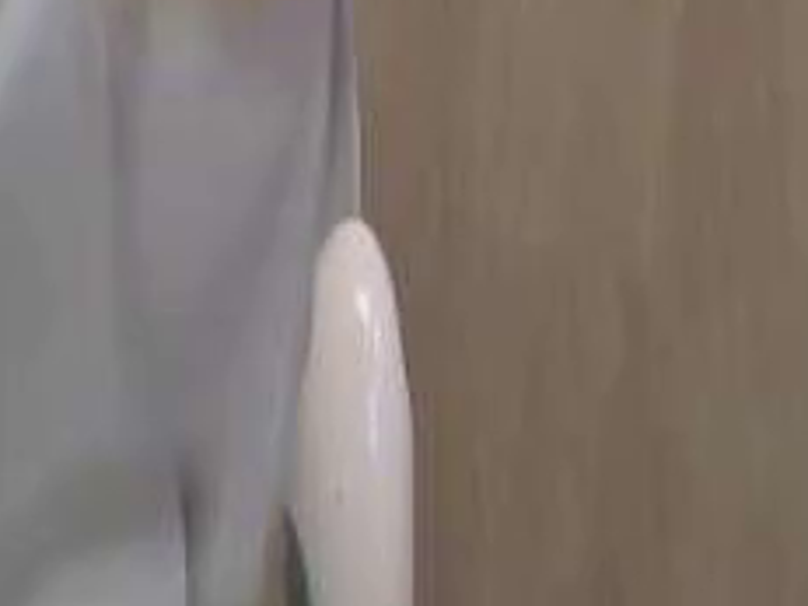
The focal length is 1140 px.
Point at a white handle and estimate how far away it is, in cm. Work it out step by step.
Location: (358, 509)
Opposite edges: (295, 527), (414, 527)
Apparent size = 414 - 295 = 119 px
Actual size ≈ 2.0 cm
Distance = focal length × actual size / apparent size = 1140 × 2.0 / 119 = 19.2 cm
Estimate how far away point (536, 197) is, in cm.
54.6
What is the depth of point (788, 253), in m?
0.478
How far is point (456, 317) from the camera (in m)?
0.576
